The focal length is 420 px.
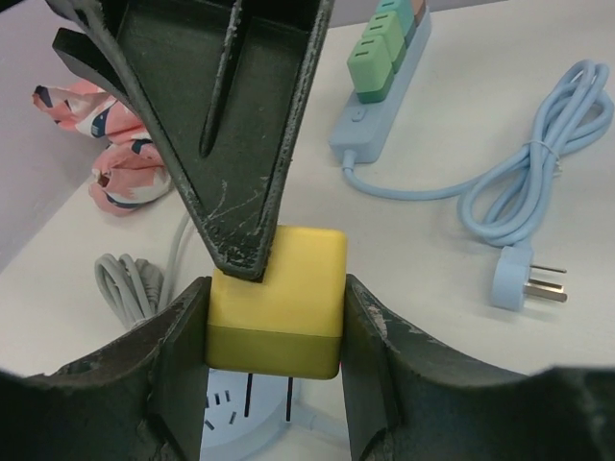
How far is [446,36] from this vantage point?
0.474m

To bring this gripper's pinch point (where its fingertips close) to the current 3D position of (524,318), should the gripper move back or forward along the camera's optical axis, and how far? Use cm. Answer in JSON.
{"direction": "forward", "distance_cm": 10.3}

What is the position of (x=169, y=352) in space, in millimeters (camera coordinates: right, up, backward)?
(-28, -25, -82)

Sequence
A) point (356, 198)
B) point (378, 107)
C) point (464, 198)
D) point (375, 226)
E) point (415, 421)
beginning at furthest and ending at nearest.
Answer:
point (378, 107)
point (356, 198)
point (375, 226)
point (464, 198)
point (415, 421)

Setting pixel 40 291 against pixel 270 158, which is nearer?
pixel 270 158

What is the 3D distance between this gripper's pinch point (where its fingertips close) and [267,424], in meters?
0.127

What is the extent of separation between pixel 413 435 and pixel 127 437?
0.044 meters

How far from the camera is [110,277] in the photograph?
37.6 centimetres

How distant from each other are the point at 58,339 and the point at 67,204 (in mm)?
246

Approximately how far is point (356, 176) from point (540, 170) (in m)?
0.150

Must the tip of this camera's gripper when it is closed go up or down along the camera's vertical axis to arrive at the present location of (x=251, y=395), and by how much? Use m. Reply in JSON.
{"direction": "down", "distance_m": 0.078}

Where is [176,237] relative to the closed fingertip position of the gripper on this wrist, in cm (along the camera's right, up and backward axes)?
(-11.8, 1.2, -25.2)

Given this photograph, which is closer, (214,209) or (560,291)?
(214,209)

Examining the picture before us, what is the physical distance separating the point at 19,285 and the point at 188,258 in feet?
0.839

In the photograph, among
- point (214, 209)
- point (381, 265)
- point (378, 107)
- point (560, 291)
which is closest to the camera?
point (214, 209)

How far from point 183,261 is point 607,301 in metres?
0.331

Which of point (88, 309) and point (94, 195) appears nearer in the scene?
point (88, 309)

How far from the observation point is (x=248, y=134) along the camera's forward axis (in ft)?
0.375

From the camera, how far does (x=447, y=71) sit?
1.415ft

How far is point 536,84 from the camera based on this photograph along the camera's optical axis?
372 millimetres

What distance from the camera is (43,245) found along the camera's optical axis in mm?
523

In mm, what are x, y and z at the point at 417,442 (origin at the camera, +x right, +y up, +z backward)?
(17, -32, -63)

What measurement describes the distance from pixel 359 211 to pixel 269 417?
18.4 cm

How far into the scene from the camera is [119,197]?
0.439 metres

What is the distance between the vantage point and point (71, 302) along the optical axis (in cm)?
42.5

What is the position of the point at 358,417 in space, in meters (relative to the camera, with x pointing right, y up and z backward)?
(0.013, -0.048, -0.106)

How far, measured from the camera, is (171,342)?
86 mm
